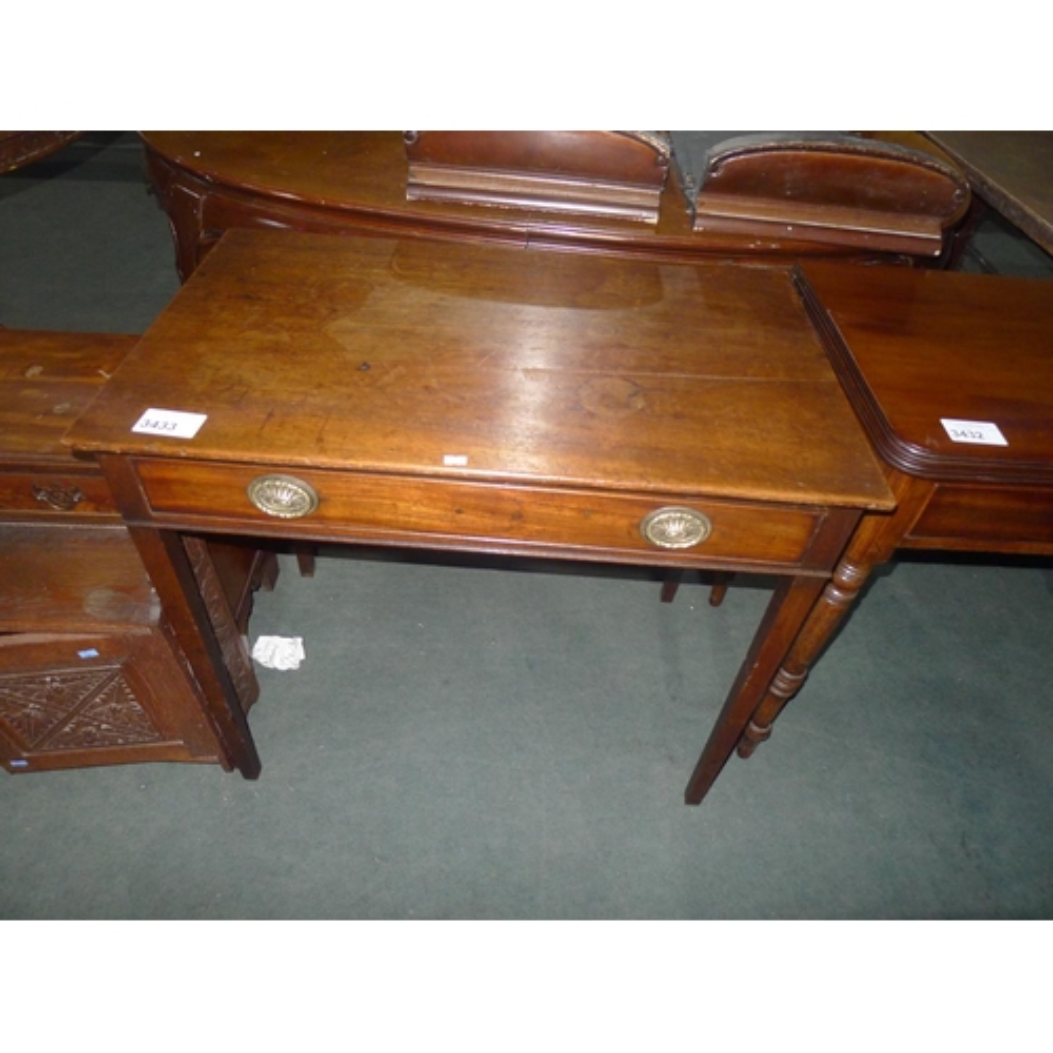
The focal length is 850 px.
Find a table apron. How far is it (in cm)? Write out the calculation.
Location: (483, 517)
Edge pixels: (142, 491), (824, 548)
Span in pixels = √((824 - 142)² + (548 - 491)²) = 684 px
Real span ≈ 71.9 cm
Depth = focal length × real span / span in pixels = 850 × 71.9 / 684 = 89.3 cm
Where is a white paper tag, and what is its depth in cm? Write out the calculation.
Location: (169, 424)
Edge pixels: (133, 426), (207, 418)
Span in pixels = √((207 - 133)² + (426 - 418)²) = 74 px
Real span ≈ 7.4 cm
Depth = focal length × real span / span in pixels = 850 × 7.4 / 74 = 85.0 cm
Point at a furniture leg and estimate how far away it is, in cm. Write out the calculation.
Location: (188, 620)
Edge pixels: (112, 455), (255, 776)
Span in pixels = √((255 - 112)² + (776 - 455)²) = 351 px
Real span ≈ 42.9 cm
Depth = focal length × real span / span in pixels = 850 × 42.9 / 351 = 103.9 cm
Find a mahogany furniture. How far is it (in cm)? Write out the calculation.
Location: (388, 207)
Edge pixels: (148, 169), (944, 245)
Span in pixels = √((944 - 148)² + (245 - 169)²) = 800 px
Real span ≈ 119.6 cm
Depth = focal length × real span / span in pixels = 850 × 119.6 / 800 = 127.1 cm
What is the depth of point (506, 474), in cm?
82.4
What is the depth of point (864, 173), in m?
1.143
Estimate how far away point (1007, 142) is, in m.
1.449
